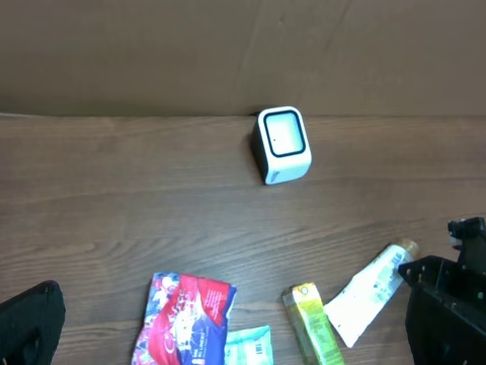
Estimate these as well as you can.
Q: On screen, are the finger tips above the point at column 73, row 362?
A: yes
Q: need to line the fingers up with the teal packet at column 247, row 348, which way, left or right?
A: right
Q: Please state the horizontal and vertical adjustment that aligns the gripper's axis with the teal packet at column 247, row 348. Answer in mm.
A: 24 millimetres to the right and 358 millimetres down
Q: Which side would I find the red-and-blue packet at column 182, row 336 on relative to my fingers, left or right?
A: left
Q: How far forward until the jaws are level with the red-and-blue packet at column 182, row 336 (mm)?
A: 229 millimetres
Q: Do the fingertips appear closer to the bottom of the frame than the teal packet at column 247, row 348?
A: no
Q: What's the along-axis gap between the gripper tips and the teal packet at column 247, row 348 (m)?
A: 0.256 metres
